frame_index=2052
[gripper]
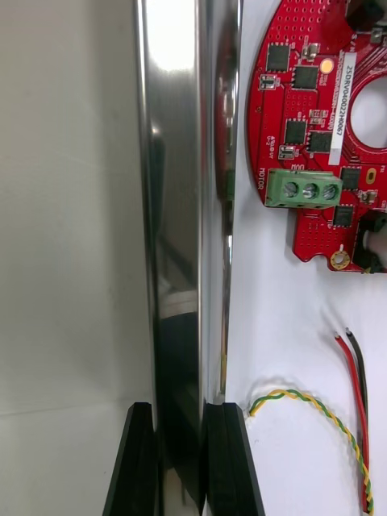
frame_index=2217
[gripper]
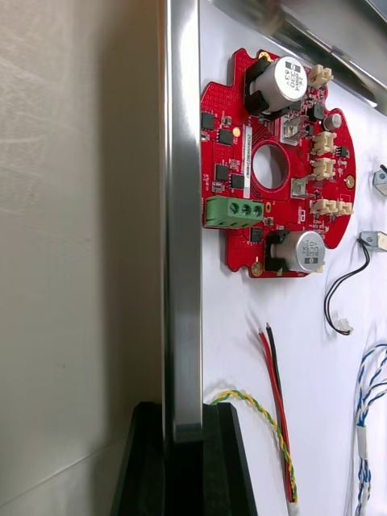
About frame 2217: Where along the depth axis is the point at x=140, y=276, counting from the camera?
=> 4.1 inches.
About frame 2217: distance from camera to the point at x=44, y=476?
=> 3.4 inches.
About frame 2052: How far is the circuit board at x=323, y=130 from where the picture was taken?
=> 3.5 inches.
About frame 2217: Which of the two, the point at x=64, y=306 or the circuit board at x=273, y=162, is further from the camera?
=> The circuit board at x=273, y=162.
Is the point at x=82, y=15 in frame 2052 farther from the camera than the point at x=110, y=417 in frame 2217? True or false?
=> False.
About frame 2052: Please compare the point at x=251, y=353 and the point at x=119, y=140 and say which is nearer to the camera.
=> The point at x=119, y=140.
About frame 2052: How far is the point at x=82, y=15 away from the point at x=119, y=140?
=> 1.2 inches.
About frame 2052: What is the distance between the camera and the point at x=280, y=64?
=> 3.2 inches.
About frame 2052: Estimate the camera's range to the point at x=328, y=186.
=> 3.4 inches.
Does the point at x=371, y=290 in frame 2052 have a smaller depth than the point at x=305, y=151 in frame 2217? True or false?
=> True.
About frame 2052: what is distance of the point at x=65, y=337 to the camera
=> 3.9 inches.
